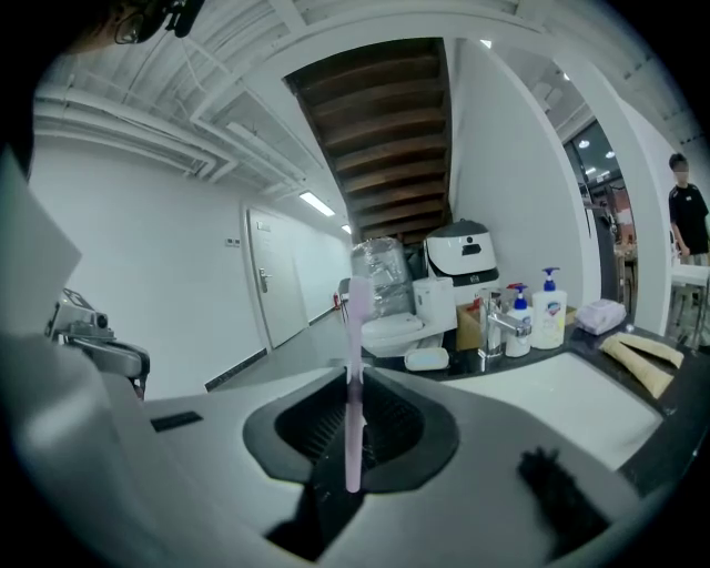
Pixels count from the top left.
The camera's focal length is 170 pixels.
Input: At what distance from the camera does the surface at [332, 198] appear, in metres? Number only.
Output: 3.33
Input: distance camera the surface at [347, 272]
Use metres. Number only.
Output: 5.65
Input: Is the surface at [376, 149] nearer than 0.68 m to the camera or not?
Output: No
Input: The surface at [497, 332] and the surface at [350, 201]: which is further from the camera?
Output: surface at [350, 201]
